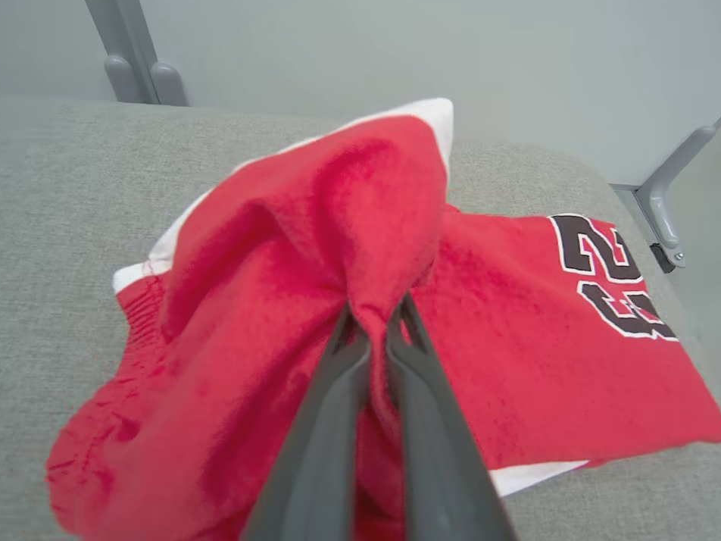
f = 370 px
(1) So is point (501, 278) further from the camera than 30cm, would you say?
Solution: No.
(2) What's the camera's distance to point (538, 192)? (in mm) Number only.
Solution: 308
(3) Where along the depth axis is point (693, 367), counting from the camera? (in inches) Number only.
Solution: 8.2
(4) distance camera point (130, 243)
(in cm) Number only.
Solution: 21.6
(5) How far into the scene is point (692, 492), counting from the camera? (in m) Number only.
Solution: 0.193
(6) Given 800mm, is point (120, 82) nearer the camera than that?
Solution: Yes.
